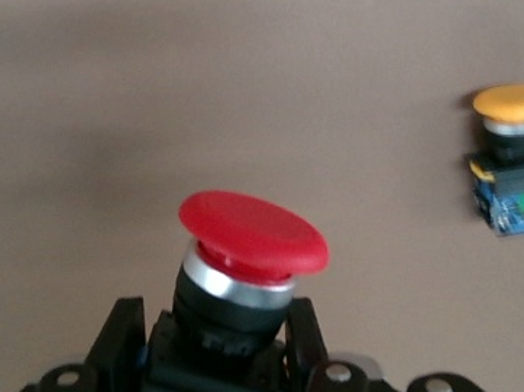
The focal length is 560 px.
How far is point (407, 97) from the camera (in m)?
0.303
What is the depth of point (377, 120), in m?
0.306
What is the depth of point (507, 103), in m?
0.284
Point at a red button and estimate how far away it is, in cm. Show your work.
Location: (255, 242)
Endpoints: (180, 214), (323, 266)
Apparent size = √((323 − 180)² + (266 − 214)²) = 152 px
True size ≈ 3.6 cm
Distance = focal length × true size / apparent size = 560 × 3.6 / 152 = 13.3 cm
